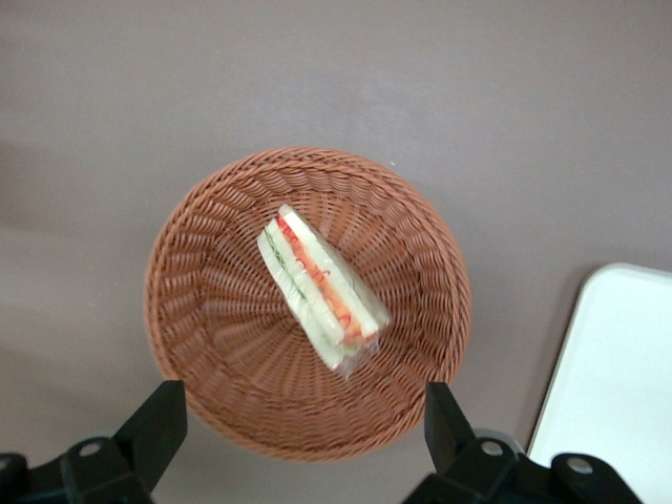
What's the z-distance of the sandwich at pixel (320, 289) from the camera? Reply in plain English. The camera is 31.4 centimeters from the sandwich at pixel (320, 289).
the camera and the basket at pixel (210, 315) less than 20 centimeters apart? no
Tell me the distance from the viewpoint to point (266, 200). Reply in plain English. The camera is 38.8 centimeters from point (266, 200).
Tell me the distance between point (266, 200) and the basket at pixel (210, 315). Reply in plain English. It comes to 13.1 centimeters.
Point (458, 456) and point (573, 89): which one is nearer to the camera? Reply in plain English. I'd say point (458, 456).
Let me know the depth of point (654, 206). Reply in plain English. I'd estimate 39.1 centimeters.
Please report the distance between the lens and point (277, 429). Reply in plain English. I'd estimate 40.2 centimeters.
How far off is point (458, 456) from the sandwich at pixel (320, 289)? Reply in plain English. Around 21.4 centimeters.
